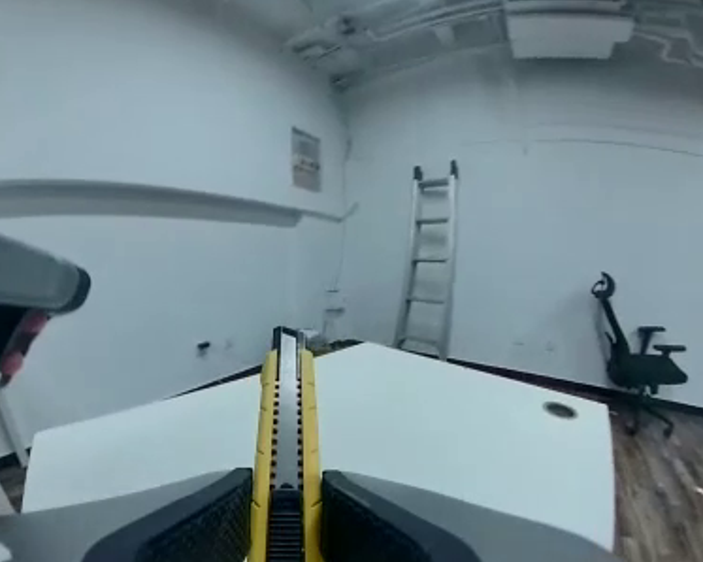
[INFO] pixel (259, 74) distance from lens: 6.9 feet
[INFO] pixel (300, 244) z-depth: 8.7 feet
[INFO] farther one between pixel (321, 297) and pixel (436, 408): pixel (321, 297)
[INFO] pixel (179, 195) camera depth: 5.5 feet
